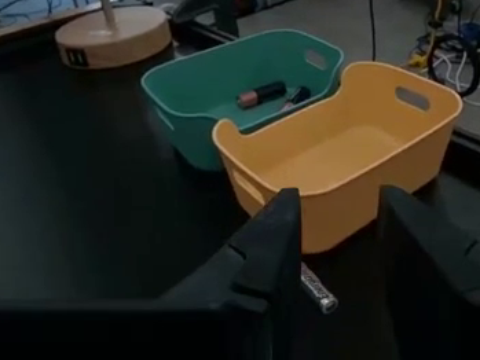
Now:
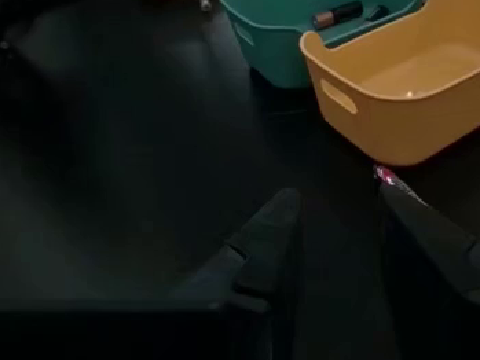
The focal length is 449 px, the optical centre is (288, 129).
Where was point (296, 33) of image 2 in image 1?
[211, 121]
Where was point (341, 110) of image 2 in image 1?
[253, 200]
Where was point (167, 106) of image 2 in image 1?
[86, 188]
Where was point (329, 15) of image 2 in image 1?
[253, 95]
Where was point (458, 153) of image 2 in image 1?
[366, 237]
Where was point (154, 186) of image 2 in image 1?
[63, 277]
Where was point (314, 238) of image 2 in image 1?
hidden
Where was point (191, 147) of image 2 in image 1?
[107, 233]
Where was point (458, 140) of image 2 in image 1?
[367, 224]
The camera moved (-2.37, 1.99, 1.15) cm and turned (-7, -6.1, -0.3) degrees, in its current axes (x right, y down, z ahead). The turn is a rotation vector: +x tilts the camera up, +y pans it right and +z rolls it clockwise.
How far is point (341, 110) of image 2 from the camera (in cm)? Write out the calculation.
Same point in image 1: (253, 200)
Lens distortion: small
With the camera's turn undone = (253, 200) rotated by (7, 6.1, 0.3) degrees = (301, 144)
Parallax in x = 301 - 341 = -40 px
Pixels from centre = 301 - 288 = 13 px
Depth = (focal length * move right - pixels from centre * move ahead) / parallax = (449 * (-2.37) - 13 * 1.15) / (-40) = (-1064.13 - 14.95) / (-40) = -1079.08 / (-40) = 27.0 cm
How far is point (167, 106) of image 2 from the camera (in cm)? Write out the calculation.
Same point in image 1: (86, 188)
Lens distortion: small
With the camera's turn undone = (86, 188) rotated by (7, 6.1, 0.3) degrees = (142, 131)
Parallax in x = 142 - 167 = -25 px
Pixels from centre = 142 - 288 = -146 px
Depth = (focal length * move right - pixels from centre * move ahead) / parallax = (449 * (-2.37) - (-146) * 1.15) / (-25) = (-1064.13 - (-167.9)) / (-25) = -896.23 / (-25) = 35.8 cm
